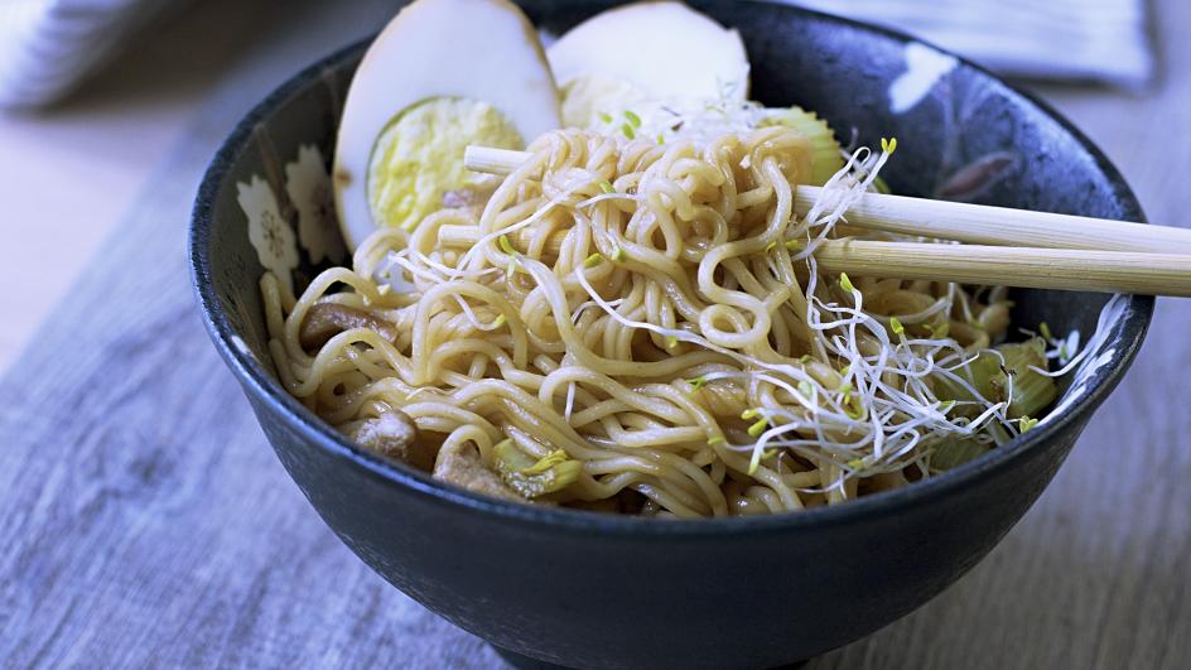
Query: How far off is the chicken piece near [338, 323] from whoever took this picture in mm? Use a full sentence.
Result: The camera is separated from the chicken piece near [338, 323] by 310 mm.
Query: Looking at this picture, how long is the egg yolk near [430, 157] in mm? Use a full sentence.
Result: The overall length of the egg yolk near [430, 157] works out to 30 mm.
